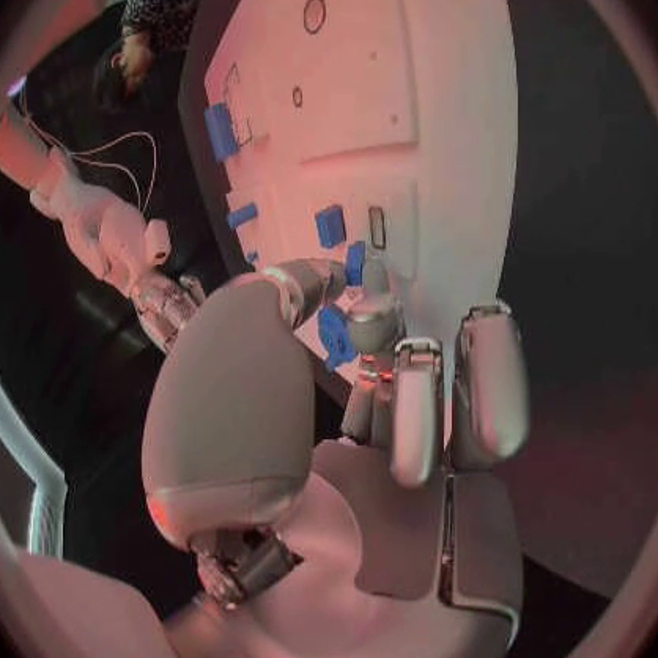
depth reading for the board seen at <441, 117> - 3 in
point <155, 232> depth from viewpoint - 10 in
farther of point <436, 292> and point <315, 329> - point <315, 329>
